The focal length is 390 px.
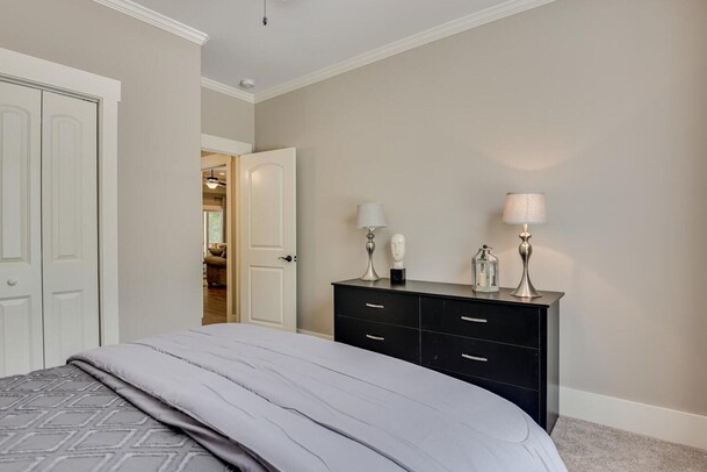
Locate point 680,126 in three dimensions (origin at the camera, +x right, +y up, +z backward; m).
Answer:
(1.78, 0.60, -2.16)

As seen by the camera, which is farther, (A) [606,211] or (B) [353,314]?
(B) [353,314]

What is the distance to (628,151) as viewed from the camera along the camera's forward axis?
230 centimetres

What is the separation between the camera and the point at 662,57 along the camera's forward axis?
86.7 inches

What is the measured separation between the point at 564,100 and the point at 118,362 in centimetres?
276

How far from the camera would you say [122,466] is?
0.82m

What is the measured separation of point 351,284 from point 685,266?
6.53 feet

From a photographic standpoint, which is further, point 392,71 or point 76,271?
point 392,71

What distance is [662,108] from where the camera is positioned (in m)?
2.21

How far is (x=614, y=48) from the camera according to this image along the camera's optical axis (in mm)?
2334

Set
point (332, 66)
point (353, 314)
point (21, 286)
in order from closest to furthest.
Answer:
point (21, 286) < point (353, 314) < point (332, 66)

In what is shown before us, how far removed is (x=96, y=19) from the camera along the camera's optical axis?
2.53m

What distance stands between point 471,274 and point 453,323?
571mm

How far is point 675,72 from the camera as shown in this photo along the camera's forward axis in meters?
2.17

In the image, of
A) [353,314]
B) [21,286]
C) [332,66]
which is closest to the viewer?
[21,286]

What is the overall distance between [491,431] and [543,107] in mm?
2225

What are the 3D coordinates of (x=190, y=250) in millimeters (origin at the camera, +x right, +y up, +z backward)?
(-1277, -113, -3071)

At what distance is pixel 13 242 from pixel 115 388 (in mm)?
1583

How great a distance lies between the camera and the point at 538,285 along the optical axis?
8.55 ft

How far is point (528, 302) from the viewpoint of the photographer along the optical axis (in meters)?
2.15

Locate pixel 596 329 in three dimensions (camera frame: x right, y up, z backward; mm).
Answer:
(1472, -566, -2413)

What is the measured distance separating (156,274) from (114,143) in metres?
0.95

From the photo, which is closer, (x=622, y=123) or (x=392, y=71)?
(x=622, y=123)
